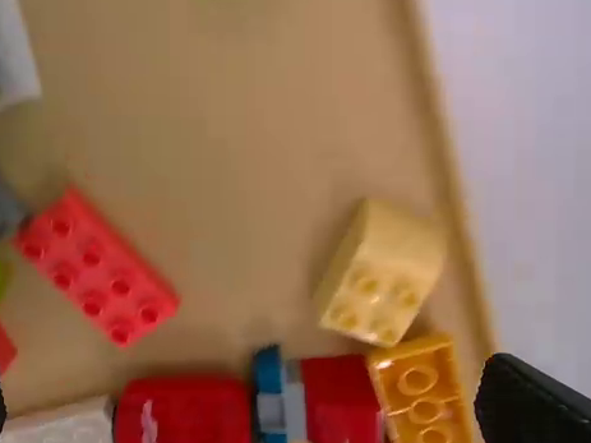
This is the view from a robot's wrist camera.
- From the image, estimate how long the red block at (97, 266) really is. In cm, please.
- 6.3 cm.
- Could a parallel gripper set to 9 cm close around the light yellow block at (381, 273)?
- Yep.
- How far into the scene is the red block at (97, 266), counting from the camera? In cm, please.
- 19.3 cm.
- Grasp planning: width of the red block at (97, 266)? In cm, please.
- 3.3 cm.
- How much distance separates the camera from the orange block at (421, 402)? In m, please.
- 0.201 m.
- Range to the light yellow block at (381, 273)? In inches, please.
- 6.9 in.
